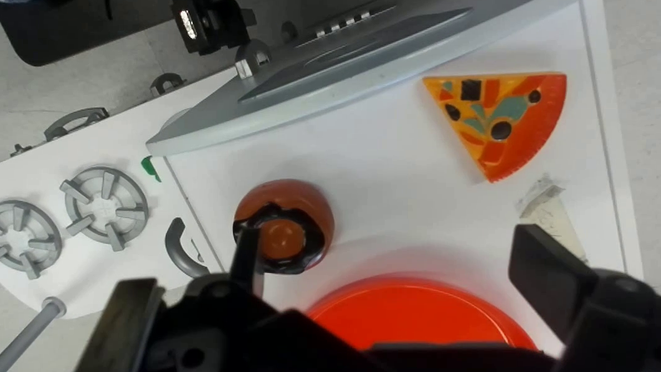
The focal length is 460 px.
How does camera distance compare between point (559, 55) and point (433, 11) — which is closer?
point (559, 55)

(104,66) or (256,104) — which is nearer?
(256,104)

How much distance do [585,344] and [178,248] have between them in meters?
0.550

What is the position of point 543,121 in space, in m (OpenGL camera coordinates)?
(0.110, 0.034, -0.244)

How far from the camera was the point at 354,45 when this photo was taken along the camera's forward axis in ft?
1.003

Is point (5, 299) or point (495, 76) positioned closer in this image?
point (495, 76)

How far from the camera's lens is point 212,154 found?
280 mm

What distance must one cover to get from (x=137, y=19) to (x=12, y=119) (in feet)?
3.353

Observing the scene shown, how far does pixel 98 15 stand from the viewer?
0.357 metres

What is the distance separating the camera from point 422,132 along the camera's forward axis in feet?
0.869

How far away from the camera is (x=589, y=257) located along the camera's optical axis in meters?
0.285

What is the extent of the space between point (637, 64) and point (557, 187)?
942 millimetres

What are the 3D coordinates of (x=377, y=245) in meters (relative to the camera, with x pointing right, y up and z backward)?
(0.030, -0.038, -0.297)

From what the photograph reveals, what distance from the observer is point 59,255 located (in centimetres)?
75.0

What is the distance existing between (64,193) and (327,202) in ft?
1.939

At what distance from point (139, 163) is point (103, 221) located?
118mm

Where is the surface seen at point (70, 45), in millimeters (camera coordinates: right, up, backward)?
(-213, 115, -366)

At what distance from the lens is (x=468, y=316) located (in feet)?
0.979

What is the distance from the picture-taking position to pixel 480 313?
29.3cm

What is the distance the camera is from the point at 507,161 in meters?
0.252

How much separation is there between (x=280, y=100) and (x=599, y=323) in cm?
19.1

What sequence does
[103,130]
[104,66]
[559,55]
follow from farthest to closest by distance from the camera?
[104,66], [103,130], [559,55]

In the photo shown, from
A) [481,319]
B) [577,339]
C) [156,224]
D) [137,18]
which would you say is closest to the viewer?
[577,339]
